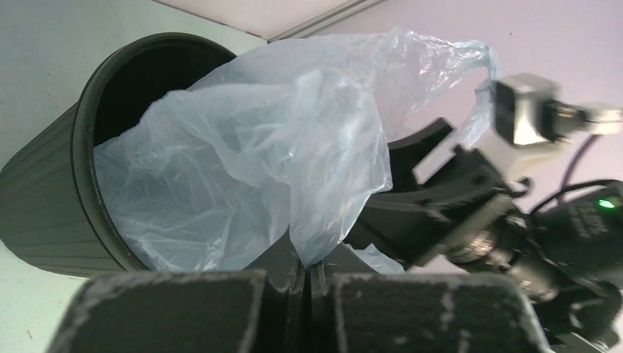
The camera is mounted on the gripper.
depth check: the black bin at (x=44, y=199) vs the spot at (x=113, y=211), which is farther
The black bin at (x=44, y=199), it's more distant.
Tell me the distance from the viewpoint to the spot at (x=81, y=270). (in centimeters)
29.6cm from the camera.
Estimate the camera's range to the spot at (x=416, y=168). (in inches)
That's 10.7in.
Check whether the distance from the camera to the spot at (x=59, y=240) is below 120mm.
No
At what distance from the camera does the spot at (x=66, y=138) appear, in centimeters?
I'd estimate 22.6cm.
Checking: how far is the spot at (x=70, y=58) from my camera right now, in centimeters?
Roughly 43.8cm from the viewpoint.
